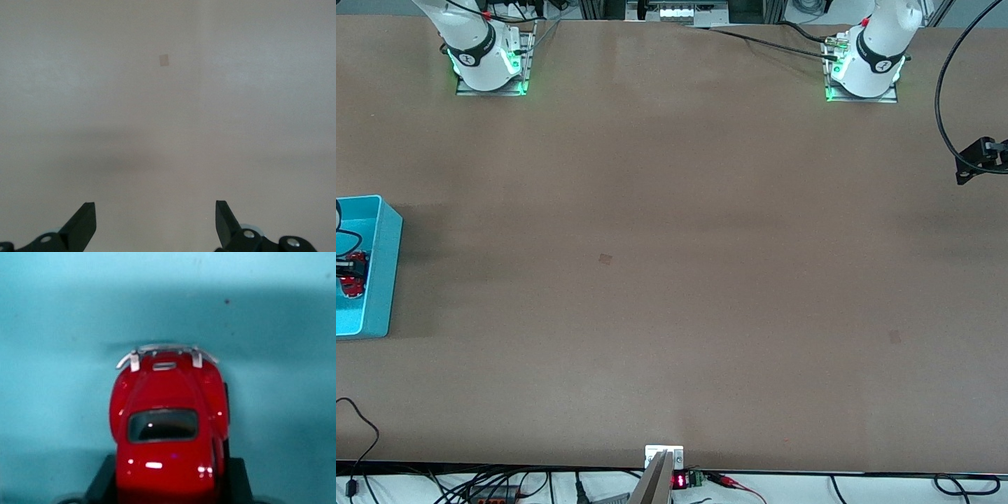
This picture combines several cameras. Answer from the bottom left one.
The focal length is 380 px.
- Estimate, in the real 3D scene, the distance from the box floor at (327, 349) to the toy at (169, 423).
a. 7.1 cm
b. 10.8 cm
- a
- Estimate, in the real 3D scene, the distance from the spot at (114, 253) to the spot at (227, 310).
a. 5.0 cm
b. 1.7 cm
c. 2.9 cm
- a
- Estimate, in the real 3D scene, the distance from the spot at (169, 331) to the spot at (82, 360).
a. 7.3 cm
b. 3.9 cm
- b
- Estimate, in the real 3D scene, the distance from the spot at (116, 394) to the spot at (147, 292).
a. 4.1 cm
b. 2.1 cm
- a
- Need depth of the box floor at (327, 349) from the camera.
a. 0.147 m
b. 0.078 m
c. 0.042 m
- a
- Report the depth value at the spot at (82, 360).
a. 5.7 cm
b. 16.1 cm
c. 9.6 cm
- b
